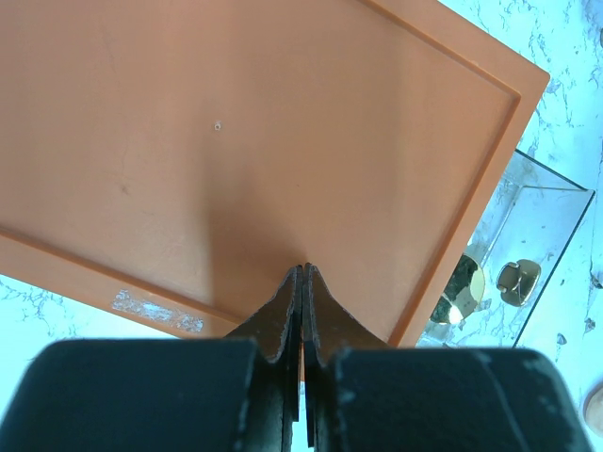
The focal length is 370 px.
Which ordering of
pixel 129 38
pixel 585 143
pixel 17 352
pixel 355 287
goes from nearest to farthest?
pixel 129 38 < pixel 355 287 < pixel 17 352 < pixel 585 143

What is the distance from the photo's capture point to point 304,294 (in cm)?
11.4

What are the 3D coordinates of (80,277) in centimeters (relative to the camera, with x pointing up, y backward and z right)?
(-1.8, -13.4, -8.3)

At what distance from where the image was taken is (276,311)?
0.321 feet

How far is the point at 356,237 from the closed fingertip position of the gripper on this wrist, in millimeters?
27

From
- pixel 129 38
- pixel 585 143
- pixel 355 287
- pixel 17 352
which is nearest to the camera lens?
pixel 129 38

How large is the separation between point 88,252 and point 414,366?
0.138 metres

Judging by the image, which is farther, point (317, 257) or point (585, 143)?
point (585, 143)

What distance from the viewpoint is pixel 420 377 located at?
32 millimetres

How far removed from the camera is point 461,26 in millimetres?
142

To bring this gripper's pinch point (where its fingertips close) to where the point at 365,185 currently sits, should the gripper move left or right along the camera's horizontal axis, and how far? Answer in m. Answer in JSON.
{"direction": "right", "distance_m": 0.025}

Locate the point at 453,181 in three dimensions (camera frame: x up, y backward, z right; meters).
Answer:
(0.019, -0.154, 0.061)

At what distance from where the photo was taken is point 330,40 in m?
0.138

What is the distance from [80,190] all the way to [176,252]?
40 mm

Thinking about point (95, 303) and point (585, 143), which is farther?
point (585, 143)

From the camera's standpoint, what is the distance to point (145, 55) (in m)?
0.129

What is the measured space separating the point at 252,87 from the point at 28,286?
0.250 metres

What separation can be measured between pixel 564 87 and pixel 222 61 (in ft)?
1.039

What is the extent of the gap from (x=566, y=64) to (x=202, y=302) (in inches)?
13.93

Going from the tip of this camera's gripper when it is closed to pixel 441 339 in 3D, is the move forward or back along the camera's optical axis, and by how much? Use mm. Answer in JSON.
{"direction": "forward", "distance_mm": 185}

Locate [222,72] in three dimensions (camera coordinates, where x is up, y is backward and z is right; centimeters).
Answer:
(5.6, -13.4, -3.1)

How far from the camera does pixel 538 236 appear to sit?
0.333 m

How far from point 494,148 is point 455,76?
0.111 ft

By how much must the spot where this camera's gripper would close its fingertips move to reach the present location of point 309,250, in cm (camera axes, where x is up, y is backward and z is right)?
(0.9, -0.1, 0.3)

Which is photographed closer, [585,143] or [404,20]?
[404,20]

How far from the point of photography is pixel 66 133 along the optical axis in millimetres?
129

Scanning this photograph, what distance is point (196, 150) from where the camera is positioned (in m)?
0.137
